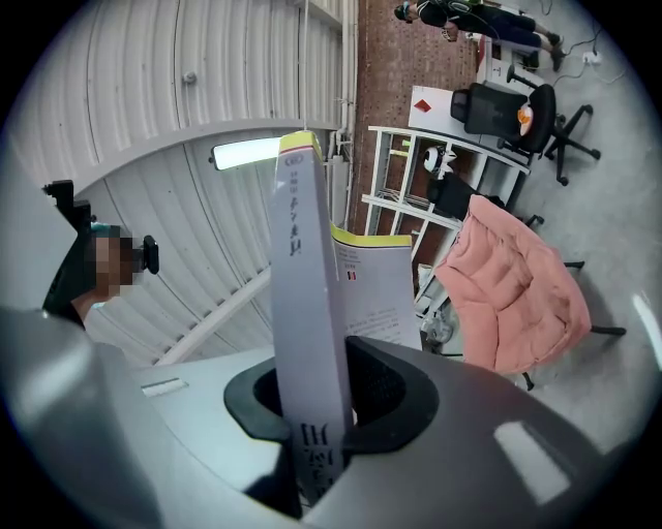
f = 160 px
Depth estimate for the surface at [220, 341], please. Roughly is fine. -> 2.0 m
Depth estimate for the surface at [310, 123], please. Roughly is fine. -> 1.6 m
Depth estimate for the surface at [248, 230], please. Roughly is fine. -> 1.8 m
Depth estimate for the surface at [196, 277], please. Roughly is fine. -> 1.4 m
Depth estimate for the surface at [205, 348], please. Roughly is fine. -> 1.7 m
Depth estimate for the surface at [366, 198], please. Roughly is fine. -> 2.2 m
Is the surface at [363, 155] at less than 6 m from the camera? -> yes
